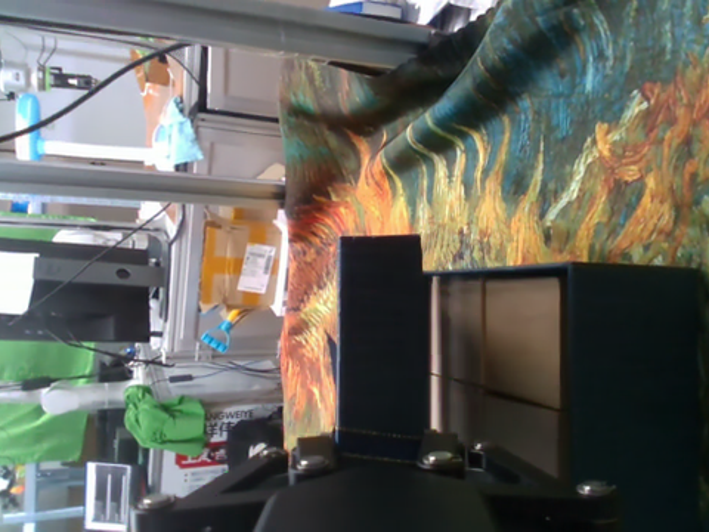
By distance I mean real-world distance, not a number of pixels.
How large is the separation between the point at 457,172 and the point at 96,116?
7.786 ft

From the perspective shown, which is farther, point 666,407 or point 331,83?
point 331,83

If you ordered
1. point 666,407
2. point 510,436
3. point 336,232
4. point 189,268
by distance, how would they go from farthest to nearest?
point 189,268, point 336,232, point 510,436, point 666,407

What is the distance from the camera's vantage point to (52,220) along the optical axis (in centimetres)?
239.8

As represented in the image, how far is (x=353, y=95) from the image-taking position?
1.796ft

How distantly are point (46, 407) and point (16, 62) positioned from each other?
1.722 metres

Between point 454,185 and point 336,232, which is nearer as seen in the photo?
point 454,185

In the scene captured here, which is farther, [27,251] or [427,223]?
[27,251]

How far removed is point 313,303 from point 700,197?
20.64 inches

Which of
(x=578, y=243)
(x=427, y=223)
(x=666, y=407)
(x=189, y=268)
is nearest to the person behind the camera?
(x=666, y=407)

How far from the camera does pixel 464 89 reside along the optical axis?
0.425m

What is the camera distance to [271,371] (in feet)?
10.060

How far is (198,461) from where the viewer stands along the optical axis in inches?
113.31

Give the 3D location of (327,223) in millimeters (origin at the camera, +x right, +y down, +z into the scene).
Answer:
(-30, -46, 731)

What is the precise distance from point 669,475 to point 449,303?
143 millimetres

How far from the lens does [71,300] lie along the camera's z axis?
1973 mm

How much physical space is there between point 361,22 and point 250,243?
132.5 cm

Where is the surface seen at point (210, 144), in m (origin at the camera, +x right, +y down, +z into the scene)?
(-0.408, -0.346, 1.918)

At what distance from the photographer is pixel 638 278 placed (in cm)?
28.1

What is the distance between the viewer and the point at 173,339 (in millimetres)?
1989

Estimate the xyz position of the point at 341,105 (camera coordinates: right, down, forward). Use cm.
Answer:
(-1.1, -13.9, 58.1)

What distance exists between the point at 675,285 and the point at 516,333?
2.95 inches

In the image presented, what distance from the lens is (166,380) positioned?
279.1 centimetres
